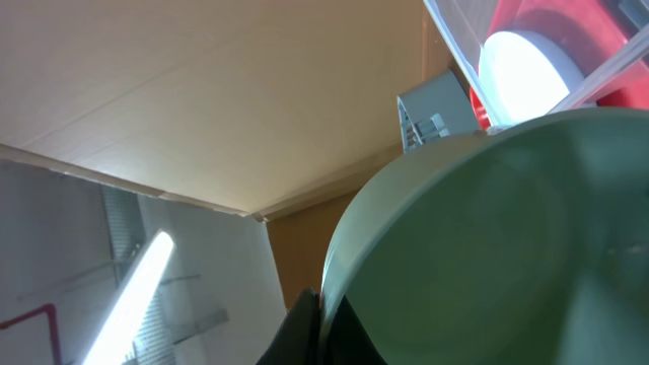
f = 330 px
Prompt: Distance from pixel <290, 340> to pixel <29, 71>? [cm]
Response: 61.4 centimetres.

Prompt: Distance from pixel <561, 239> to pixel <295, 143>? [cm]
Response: 76.0 centimetres.

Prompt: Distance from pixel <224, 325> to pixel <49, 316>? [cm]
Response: 133.4 centimetres.

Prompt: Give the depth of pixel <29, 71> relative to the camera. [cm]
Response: 47.2 centimetres.

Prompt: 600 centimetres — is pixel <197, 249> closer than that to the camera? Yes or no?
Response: Yes.

